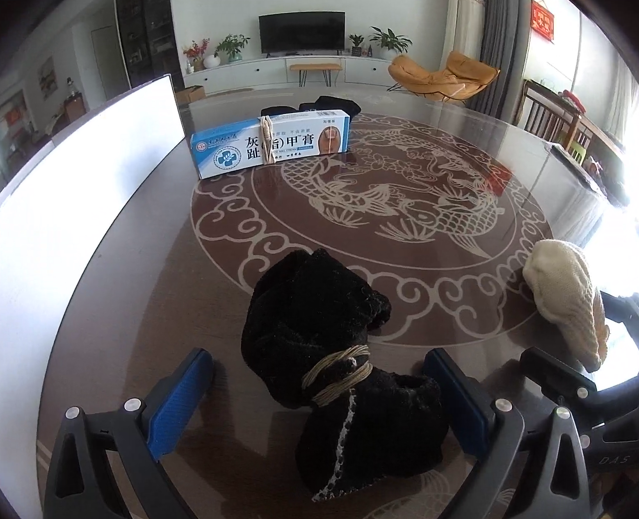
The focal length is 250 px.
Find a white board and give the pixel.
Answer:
(76,191)

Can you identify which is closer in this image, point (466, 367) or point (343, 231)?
point (466, 367)

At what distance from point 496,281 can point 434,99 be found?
6.371 feet

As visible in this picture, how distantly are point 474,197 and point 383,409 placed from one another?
0.218m

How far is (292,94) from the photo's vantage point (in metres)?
0.417

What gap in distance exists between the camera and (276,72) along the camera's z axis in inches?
83.91

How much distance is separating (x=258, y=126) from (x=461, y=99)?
206.4cm

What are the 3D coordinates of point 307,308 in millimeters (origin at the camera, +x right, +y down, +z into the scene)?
(-5, 19, 98)

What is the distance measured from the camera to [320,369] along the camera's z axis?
0.082 meters

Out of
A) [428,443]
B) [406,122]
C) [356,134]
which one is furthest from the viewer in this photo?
[406,122]

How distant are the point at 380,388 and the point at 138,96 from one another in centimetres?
33.1

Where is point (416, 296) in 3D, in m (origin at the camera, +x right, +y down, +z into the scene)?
(0.057, 0.021, 0.140)

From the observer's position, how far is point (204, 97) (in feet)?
7.281

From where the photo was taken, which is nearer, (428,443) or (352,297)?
(428,443)

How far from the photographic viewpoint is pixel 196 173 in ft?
0.757

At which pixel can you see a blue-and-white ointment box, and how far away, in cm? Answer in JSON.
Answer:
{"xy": [277, 144], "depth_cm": 21.5}

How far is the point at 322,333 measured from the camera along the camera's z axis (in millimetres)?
91

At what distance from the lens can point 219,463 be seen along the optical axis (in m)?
0.082

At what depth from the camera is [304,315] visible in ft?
0.317
